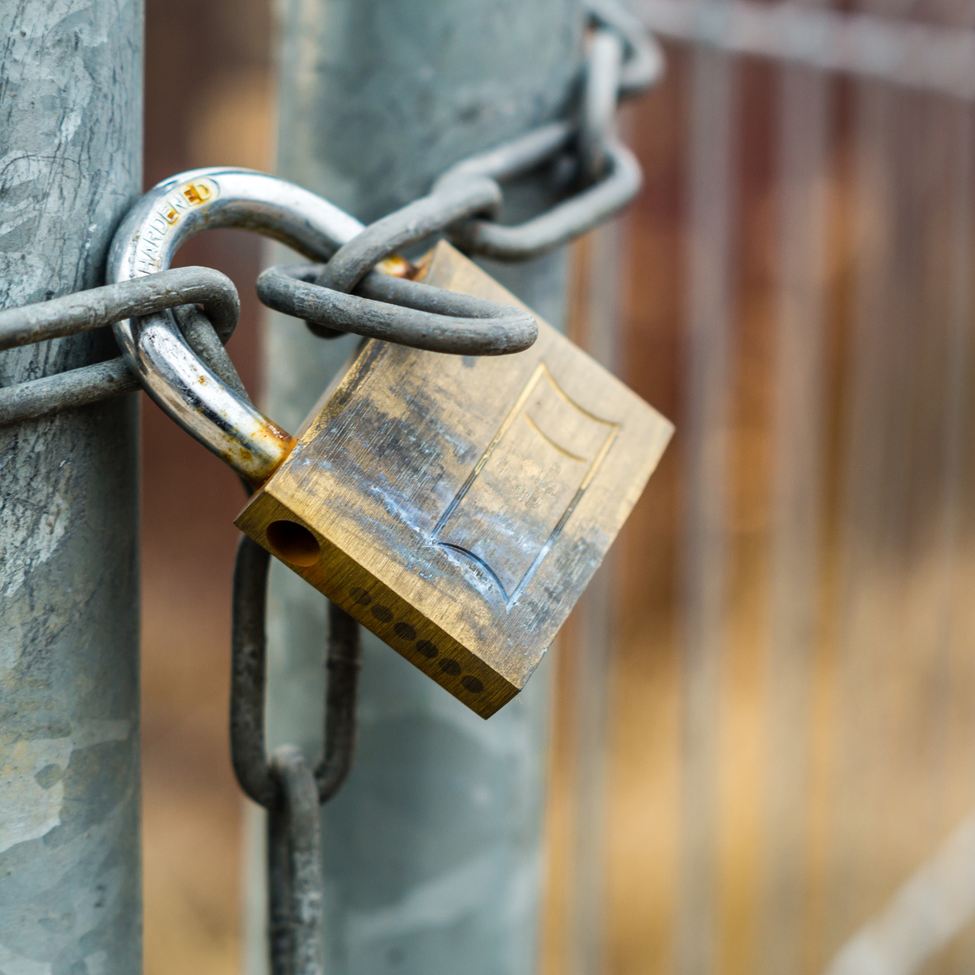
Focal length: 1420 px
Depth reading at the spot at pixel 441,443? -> The spot at pixel 441,443 sits about 20.2 cm away.
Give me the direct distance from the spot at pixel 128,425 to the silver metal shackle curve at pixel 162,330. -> ~1.7 cm
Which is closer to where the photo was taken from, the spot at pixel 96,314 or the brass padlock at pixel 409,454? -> The spot at pixel 96,314 is closer to the camera.
